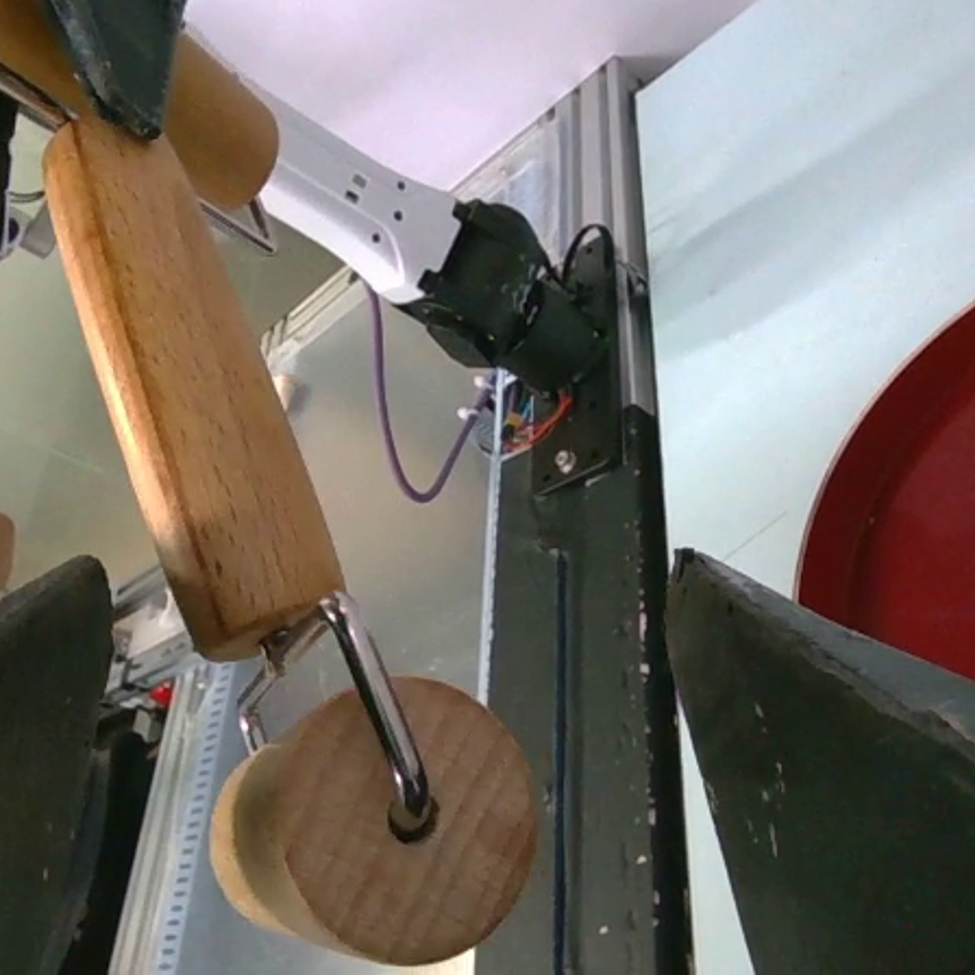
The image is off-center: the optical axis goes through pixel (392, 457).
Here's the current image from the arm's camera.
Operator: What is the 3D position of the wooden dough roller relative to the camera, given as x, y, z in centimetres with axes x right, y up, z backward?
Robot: (0.0, -4.5, -9.5)
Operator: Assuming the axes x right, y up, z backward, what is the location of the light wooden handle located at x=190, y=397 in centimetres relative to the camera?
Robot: (-2.9, 0.9, -13.4)
